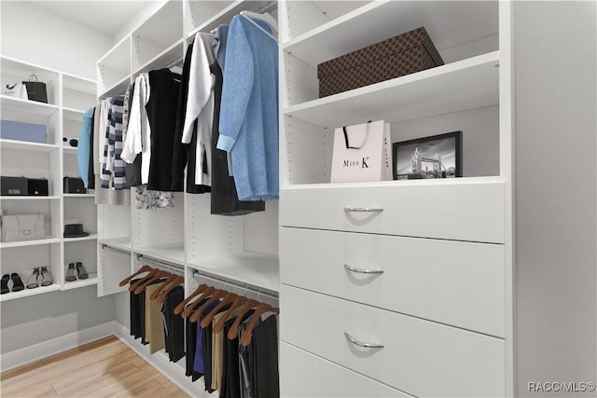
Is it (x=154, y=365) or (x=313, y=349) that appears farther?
(x=154, y=365)

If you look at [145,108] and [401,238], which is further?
[145,108]

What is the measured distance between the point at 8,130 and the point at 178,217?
137cm

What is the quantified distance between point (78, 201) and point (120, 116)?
46.9 inches

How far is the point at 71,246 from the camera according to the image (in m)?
2.67

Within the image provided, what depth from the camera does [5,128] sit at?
7.19ft

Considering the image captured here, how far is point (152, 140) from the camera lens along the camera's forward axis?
5.45 ft

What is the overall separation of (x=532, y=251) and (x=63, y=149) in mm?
3185

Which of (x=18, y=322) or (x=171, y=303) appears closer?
(x=171, y=303)

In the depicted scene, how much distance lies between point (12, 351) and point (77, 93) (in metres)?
2.25

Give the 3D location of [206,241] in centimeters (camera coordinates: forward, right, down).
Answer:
(174, -54, 25)

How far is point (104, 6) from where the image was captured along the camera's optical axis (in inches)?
101

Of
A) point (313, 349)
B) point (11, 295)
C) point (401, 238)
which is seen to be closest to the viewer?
point (401, 238)

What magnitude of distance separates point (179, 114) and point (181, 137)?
0.38 feet

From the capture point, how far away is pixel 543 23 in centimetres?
93

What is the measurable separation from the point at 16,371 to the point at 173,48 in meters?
2.65

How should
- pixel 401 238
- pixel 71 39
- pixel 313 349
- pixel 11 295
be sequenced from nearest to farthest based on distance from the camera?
1. pixel 401 238
2. pixel 313 349
3. pixel 11 295
4. pixel 71 39

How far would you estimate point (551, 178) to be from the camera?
0.91 meters

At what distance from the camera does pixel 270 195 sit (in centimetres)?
129

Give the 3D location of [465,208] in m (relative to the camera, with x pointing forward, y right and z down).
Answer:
(0.74, 0.42, 0.02)

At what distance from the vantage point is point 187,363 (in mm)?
1603

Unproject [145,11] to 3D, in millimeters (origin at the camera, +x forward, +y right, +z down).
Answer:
(2623, -1350, -1660)

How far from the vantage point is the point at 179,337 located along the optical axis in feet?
5.65
